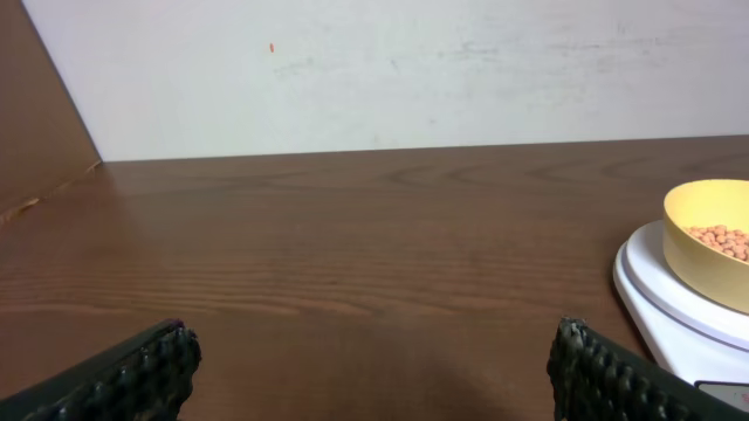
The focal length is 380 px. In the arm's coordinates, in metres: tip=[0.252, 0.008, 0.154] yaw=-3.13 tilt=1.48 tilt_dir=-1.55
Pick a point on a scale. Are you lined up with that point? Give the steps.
Scale: pixel (693, 329)
Spot straight below the gripper: below the picture
Offset right in the picture ≈ 0.202 m
Offset up in the picture ≈ 0.113 m
Picture right, in the arm's axes = (cos(yaw), sin(yaw)) = (cos(-3.13), sin(-3.13)) = (-1.000, -0.012)
Picture up, in the arm's axes = (-sin(yaw), cos(yaw)) = (0.012, -1.000)
Move = offset right × picture right + offset up × picture up = 0.202 × (-1.000, -0.012) + 0.113 × (0.012, -1.000) = (-0.201, -0.115) m
Goal = tip + move = (0.252, 0.008) + (-0.201, -0.115) = (0.051, -0.107) m
Distance to move = √((-0.201)² + (-0.115)²) = 0.232 m
Lined up (within 0.02 m)? 0.232 ≥ 0.02, so no
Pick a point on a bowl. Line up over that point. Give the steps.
Bowl: pixel (706, 204)
Spot straight below the gripper: below the picture
Offset right in the picture ≈ 0.255 m
Offset up in the picture ≈ 0.198 m
Picture right, in the arm's axes = (cos(yaw), sin(yaw)) = (cos(-3.13), sin(-3.13)) = (-1.000, -0.012)
Picture up, in the arm's axes = (-sin(yaw), cos(yaw)) = (0.012, -1.000)
Move = offset right × picture right + offset up × picture up = 0.255 × (-1.000, -0.012) + 0.198 × (0.012, -1.000) = (-0.253, -0.201) m
Goal = tip + move = (0.252, 0.008) + (-0.253, -0.201) = (-0.001, -0.193) m
Distance to move = √((-0.253)² + (-0.201)²) = 0.323 m
Lined up before the move (within 0.02 m)? 0.323 ≥ 0.02, so no
